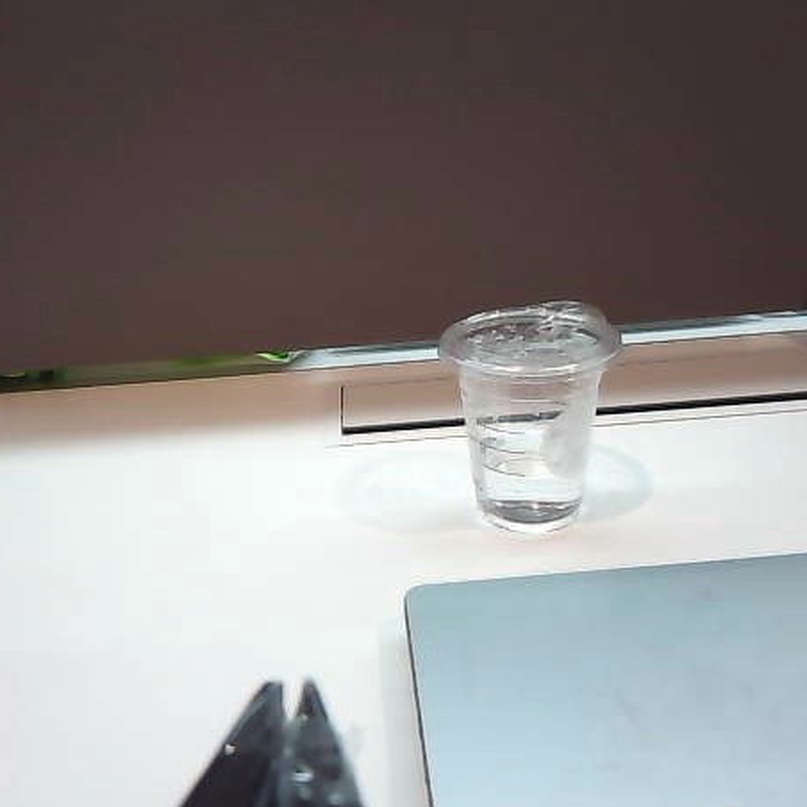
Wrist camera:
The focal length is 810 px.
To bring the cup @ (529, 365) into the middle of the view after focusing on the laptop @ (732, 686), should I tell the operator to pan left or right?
Left.
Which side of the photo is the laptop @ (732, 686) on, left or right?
Right.
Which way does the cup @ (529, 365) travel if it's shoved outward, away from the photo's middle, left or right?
Right.
